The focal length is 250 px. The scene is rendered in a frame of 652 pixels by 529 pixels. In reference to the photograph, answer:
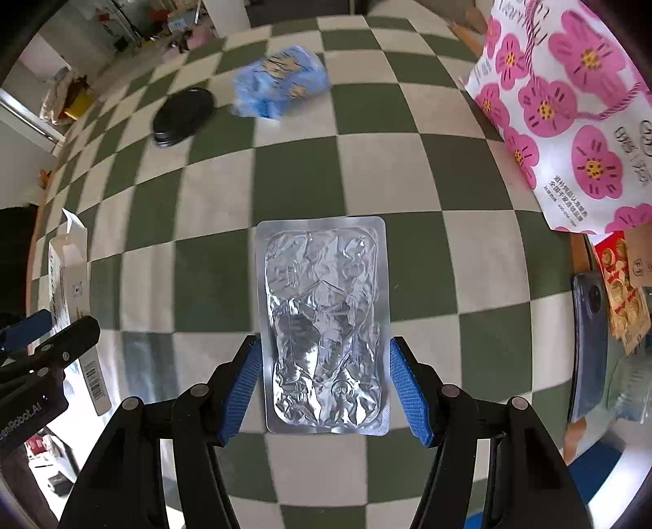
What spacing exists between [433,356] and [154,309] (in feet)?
0.774

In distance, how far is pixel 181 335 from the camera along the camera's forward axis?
18.3 centimetres

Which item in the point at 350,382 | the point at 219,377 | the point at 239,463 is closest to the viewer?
the point at 219,377

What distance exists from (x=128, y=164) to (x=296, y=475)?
1.261ft

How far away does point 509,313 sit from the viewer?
0.547 ft

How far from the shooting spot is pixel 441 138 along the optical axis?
0.639 ft

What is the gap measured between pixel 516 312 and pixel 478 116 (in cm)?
20.8

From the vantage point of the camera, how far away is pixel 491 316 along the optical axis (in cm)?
16.8

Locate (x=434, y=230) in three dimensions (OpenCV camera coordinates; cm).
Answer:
(8.2, -3.6, 18.1)

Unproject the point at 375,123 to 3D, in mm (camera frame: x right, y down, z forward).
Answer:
(45, -142, 201)

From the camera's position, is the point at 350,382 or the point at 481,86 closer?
the point at 350,382

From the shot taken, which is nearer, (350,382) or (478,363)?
(350,382)

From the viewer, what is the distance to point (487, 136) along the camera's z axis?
0.639 ft

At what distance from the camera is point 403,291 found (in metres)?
0.176

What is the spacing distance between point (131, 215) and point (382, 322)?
0.891 feet

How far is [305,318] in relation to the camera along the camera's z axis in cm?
11.9

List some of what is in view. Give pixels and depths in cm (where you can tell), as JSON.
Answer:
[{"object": "foil pill sheet", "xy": [324, 322], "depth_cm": 11.9}, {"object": "phone", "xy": [589, 350]}]

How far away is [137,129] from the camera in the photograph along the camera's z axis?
0.234 metres
